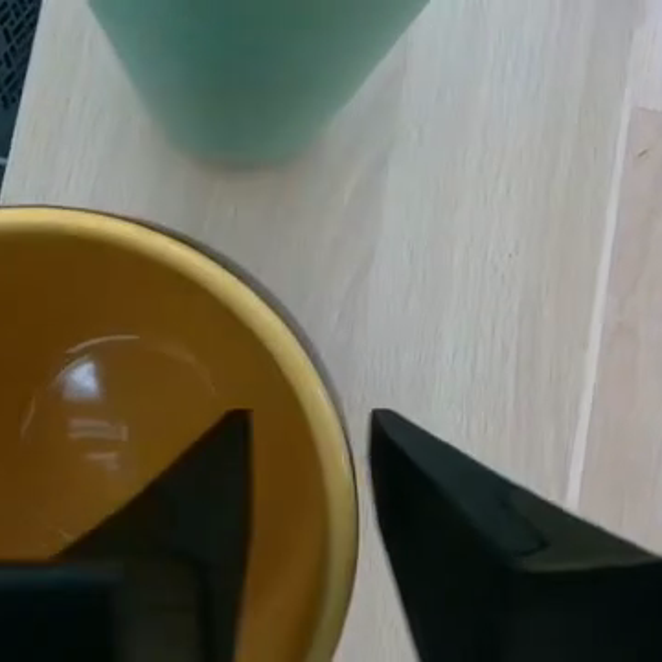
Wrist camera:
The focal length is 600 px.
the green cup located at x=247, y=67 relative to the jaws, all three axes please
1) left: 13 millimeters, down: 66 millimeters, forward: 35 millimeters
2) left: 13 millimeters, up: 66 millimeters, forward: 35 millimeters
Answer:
2)
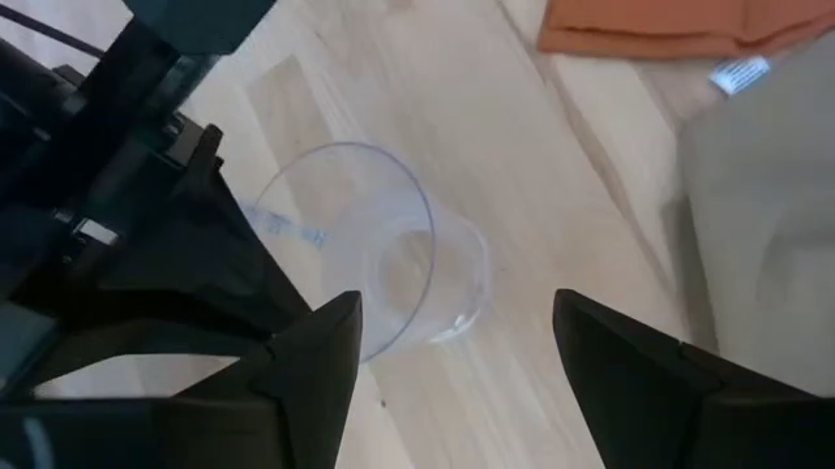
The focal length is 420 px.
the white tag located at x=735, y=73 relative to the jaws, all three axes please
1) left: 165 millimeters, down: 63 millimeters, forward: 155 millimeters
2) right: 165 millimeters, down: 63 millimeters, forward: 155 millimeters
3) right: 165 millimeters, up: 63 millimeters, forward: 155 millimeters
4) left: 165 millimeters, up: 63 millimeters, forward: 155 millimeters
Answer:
3)
